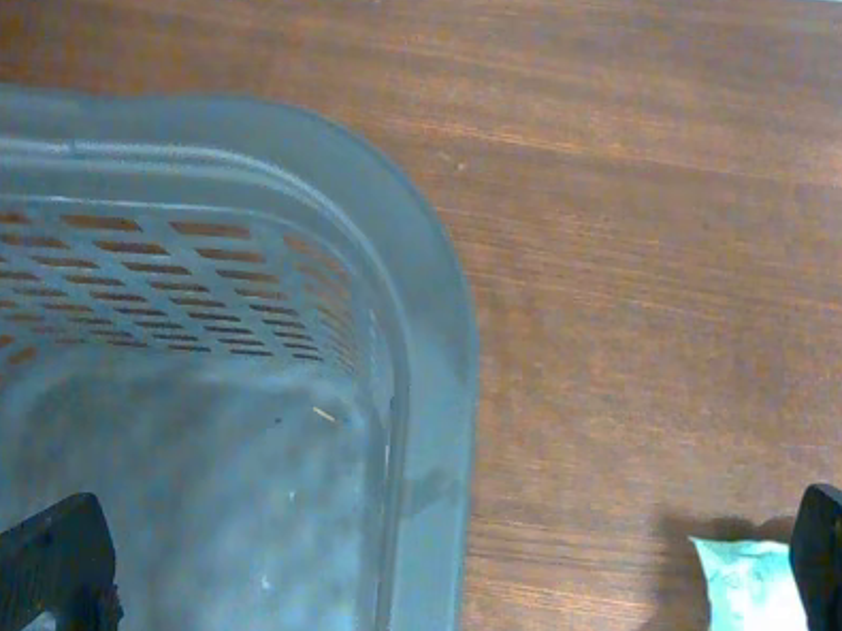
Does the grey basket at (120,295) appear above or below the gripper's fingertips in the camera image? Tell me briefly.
The grey basket at (120,295) appears above the gripper's fingertips in the camera image.
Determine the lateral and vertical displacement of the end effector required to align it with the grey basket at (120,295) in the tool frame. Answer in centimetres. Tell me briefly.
Go 14.8 cm to the left and 6.6 cm down.
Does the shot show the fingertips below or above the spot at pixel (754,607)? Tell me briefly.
The fingertips appear above the spot at pixel (754,607) in the shot.
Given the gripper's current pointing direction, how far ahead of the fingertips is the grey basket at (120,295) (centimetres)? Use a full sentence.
The remaining forward travel before the fingers are even with the grey basket at (120,295) is 20.1 cm.
